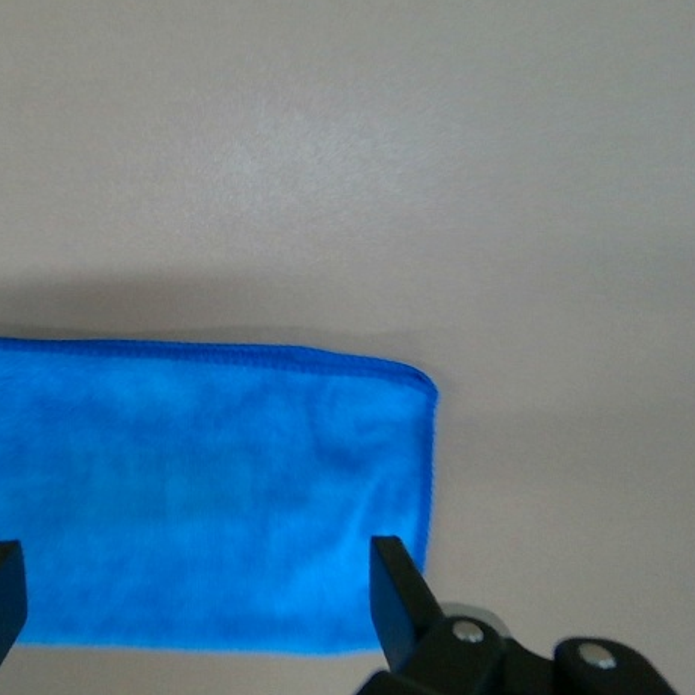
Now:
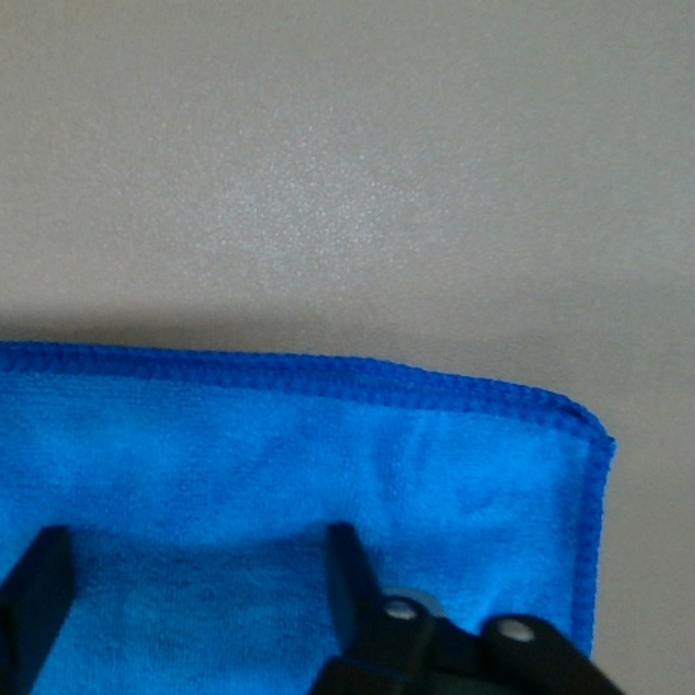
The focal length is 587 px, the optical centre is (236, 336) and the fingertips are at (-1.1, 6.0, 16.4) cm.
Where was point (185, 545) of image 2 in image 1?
[199, 453]
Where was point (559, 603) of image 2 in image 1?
[415, 485]
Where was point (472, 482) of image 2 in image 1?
[363, 416]
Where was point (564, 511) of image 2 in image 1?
[415, 432]
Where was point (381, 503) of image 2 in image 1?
[309, 429]
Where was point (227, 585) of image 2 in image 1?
[222, 475]
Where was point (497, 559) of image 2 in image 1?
[378, 460]
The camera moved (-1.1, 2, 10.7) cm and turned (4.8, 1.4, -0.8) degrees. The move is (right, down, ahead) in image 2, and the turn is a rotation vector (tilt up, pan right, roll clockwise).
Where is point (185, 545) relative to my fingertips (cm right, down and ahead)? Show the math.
Match in image 1: (199, 453)
Lens distortion: too large to triangulate
Estimated depth ~ 14.5 cm
Right of the camera = (x - centre x) * depth / focal length = (185 - 236) * 14.5 / 587 = -1.3 cm
Down from the camera = (y - centre y) * depth / focal length = (545 - 336) * 14.5 / 587 = 5.2 cm
Offset = (right, down, depth) - fingertips = (-1.3, 5.2, 14.5) - (-1.1, 6.0, 16.4) = (-0.2, -0.8, -1.9) cm
Is that point where the fingertips would close? yes
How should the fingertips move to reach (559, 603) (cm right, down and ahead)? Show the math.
Match in image 1: (415, 485)
Lens distortion: small
Corrected for the turn = (415, 485) rotated by (-4.8, -1.4, 0.8) degrees = (401, 540)
Shift in x = 401 - 559 = -158 px
Pixels from centre = 401 - 236 = 165 px
Depth = (focal length * move right - pixels from centre * move ahead) / shift = (587 * (-1.1) - 165 * 10.7) / (-158) = (-645.7 - 1765.5) / (-158) = -2411.2 / (-158) = 15.3 cm
Right of the camera ~ 8.5 cm
Down from the camera ~ 7.1 cm
Offset = (right, down, depth) - fingertips = (8.5, 7.1, 15.3) - (-1.1, 6.0, 16.4) = (9.6, 1.1, -1.1) cm
Is that point where the fingertips would close? no
